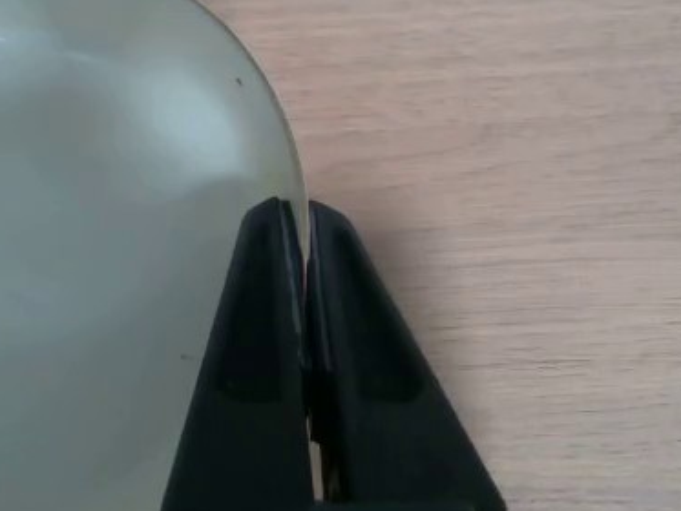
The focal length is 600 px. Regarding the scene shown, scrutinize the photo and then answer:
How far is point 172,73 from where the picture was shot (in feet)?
0.455

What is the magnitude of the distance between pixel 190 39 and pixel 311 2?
5.2cm

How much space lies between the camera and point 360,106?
0.532ft

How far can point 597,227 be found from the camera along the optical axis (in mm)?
157

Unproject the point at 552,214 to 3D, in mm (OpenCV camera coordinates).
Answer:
(51, -10, 157)

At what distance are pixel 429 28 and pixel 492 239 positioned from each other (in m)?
0.064

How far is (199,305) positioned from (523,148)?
0.092m

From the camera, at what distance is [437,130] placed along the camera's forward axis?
161 mm

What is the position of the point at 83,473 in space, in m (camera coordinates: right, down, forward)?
(-0.059, 0.050, 0.131)

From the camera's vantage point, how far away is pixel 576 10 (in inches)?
6.94

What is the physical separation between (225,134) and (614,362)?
10.3 centimetres

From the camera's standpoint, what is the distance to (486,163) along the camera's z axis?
0.524ft

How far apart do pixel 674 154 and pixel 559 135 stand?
2.8 centimetres

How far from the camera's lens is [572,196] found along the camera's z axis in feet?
0.520

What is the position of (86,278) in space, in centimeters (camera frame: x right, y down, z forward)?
(-6.1, 0.6, 13.8)

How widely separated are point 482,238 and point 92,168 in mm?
98

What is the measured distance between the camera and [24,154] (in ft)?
0.461

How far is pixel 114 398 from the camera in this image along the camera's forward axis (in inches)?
5.30
